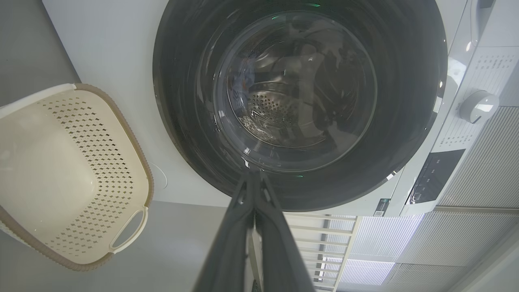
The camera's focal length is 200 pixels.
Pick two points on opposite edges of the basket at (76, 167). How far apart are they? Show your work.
Real span ≈ 27.4 cm
Endpoints: (76, 84), (76, 270)
Apparent span = 270 − 84 = 186 px
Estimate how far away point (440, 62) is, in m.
0.234
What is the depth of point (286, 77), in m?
0.343
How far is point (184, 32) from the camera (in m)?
0.275
